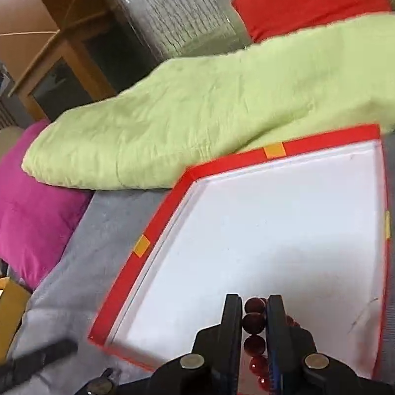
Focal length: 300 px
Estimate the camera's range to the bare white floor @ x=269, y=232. 275 millimeters.
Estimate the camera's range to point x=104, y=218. 535 millimeters.
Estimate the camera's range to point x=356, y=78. 300 millimeters.
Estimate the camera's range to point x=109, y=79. 941 millimeters.
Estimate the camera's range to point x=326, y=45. 351 millimeters.
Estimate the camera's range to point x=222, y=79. 462 millimeters.
